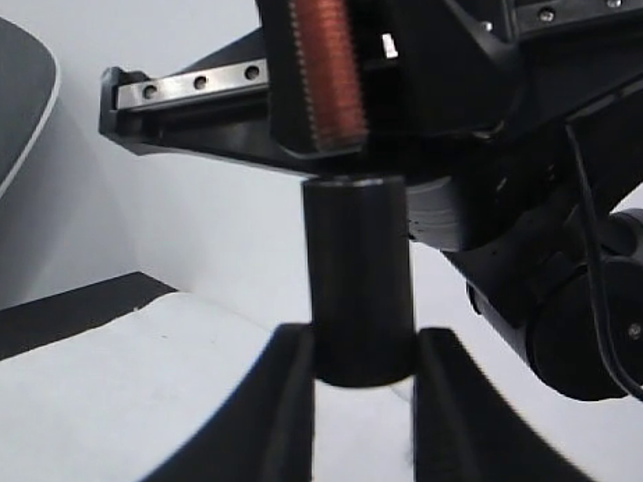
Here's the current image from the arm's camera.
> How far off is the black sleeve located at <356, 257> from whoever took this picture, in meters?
Roughly 0.110 m from the viewpoint.
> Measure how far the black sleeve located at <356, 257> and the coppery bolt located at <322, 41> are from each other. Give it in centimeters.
Looks like 3.6 cm.
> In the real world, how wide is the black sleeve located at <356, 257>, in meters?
About 0.017 m, judging by the image.
